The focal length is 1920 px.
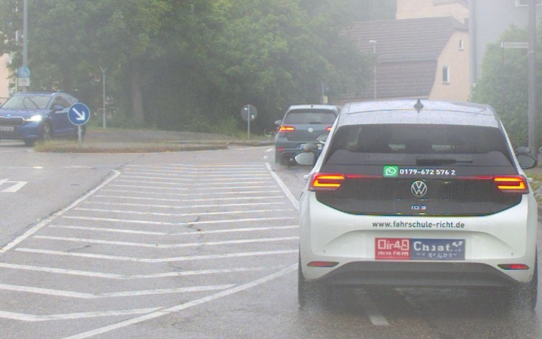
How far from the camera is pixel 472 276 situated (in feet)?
43.2

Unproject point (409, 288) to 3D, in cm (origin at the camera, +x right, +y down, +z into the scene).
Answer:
(96, 82, 1324)

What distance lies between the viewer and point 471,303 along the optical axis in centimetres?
1317

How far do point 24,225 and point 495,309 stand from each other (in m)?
10.4

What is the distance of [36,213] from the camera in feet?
82.7

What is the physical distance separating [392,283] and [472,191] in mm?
841

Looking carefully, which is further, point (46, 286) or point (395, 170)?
point (46, 286)

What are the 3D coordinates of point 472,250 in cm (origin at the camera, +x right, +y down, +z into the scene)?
(138, 55, 1314)

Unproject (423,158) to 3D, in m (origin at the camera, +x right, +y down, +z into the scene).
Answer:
(1.05, -0.07, 13.28)

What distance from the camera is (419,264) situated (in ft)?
43.2

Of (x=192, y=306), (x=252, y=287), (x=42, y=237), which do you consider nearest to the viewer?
(x=192, y=306)

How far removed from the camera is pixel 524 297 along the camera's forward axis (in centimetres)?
1332

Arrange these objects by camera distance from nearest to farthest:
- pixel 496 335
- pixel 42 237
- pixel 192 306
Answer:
pixel 496 335
pixel 192 306
pixel 42 237

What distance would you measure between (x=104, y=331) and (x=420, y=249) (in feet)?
7.37

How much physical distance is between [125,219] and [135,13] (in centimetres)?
4532

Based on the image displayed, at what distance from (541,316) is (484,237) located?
2.34 ft

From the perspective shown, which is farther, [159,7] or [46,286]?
[159,7]

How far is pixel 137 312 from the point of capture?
13716 millimetres

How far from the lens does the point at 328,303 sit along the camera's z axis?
1332cm

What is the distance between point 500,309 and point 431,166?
1.10 m

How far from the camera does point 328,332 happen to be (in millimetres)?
13088

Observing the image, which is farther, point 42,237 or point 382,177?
point 42,237

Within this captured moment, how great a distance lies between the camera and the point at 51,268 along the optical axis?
17.4 metres
